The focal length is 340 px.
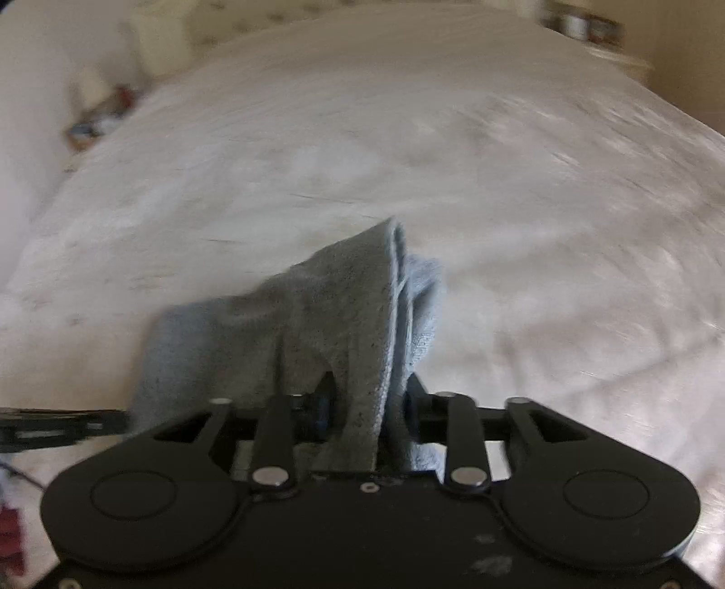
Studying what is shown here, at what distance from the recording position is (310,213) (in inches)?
14.39

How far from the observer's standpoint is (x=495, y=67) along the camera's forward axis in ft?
1.755

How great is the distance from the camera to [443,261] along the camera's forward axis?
29.5 centimetres

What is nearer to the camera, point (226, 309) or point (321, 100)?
point (226, 309)

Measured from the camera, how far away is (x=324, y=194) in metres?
0.380

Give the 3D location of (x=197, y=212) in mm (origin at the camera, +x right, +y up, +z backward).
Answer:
(-244, 124, -417)

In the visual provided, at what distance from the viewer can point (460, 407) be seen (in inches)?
3.45

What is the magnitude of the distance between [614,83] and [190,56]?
4.989ft

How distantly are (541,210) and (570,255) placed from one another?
6.4cm

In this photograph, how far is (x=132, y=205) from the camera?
486 millimetres

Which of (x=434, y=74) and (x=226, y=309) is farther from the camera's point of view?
(x=434, y=74)

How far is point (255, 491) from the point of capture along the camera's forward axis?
5.2 cm

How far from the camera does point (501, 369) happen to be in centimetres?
23.1

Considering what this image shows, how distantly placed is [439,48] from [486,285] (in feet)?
2.265

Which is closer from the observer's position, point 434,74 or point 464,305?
point 464,305

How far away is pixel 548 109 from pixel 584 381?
43.9 cm

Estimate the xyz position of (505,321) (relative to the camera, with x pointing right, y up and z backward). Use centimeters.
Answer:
(10.6, -1.6, -25.1)

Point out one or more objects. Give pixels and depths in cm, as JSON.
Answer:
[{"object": "cream bedspread", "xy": [521, 181], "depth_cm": 33.7}]
